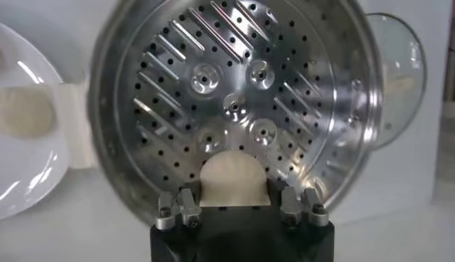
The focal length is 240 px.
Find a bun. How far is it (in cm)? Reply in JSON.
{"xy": [234, 180], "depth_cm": 22.0}
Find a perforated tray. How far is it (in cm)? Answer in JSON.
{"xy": [234, 100], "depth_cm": 29.2}
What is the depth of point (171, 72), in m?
0.27
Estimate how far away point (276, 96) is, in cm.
30.4
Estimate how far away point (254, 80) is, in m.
0.29
